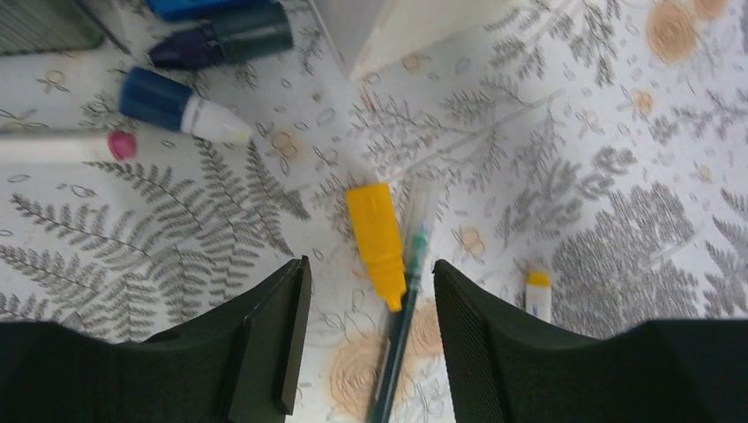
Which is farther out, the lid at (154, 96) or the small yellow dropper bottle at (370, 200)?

small yellow dropper bottle

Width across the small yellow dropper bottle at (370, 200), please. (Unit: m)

0.021

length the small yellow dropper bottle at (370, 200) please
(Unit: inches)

2.5

